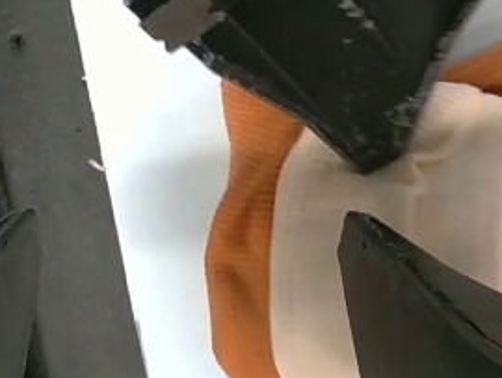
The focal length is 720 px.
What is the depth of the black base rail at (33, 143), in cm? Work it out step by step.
Actual size ≈ 3.0 cm
Edges: (0, 150), (94, 131)
Apparent size = √((94 − 0)² + (150 − 131)²) = 96 px
Depth = focal length × actual size / apparent size = 720 × 3.0 / 96 = 22.5 cm
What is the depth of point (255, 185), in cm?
19.1
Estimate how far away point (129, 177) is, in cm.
20.8
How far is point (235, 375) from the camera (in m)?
0.195
